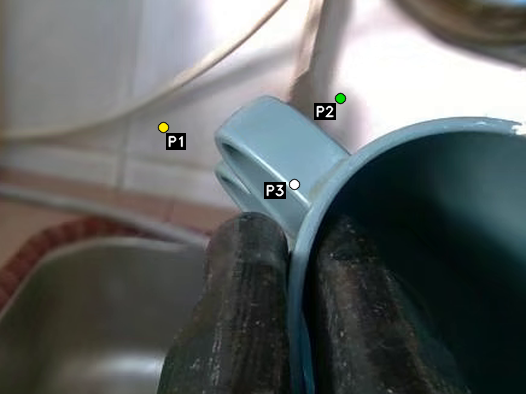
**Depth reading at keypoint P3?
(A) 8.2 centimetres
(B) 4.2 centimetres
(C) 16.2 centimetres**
A

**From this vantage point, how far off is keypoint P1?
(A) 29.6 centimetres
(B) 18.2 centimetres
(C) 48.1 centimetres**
C

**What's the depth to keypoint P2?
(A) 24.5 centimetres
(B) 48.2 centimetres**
B

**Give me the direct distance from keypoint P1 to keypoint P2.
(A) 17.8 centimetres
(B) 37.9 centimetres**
A

